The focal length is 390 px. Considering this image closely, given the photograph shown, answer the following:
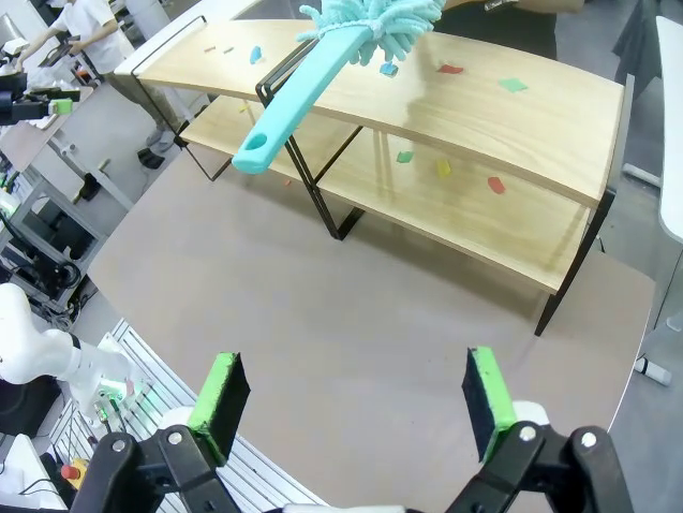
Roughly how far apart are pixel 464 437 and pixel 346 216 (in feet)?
1.519

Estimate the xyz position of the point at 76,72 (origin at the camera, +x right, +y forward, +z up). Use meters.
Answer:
(-3.363, 3.740, 2.361)

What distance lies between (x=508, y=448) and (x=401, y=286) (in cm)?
58.5

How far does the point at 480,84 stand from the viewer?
380 mm

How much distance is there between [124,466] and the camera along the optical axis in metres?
0.078

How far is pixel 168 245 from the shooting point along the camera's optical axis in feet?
2.848

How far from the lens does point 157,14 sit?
3.392m

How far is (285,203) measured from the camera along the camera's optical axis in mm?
827

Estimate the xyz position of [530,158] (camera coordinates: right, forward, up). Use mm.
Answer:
(172, 319, 90)

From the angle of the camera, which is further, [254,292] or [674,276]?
[674,276]

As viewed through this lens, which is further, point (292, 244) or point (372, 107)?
point (292, 244)

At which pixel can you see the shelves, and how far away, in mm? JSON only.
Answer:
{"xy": [502, 118], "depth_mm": 349}

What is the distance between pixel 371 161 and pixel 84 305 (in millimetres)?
2225

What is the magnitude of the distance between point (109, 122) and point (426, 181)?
3.722m

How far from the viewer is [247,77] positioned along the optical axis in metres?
0.505

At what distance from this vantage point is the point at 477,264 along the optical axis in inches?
25.30

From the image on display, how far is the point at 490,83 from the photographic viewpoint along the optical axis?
1.240 ft

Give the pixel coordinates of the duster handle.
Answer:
(293, 101)

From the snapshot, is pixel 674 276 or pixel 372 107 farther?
pixel 674 276
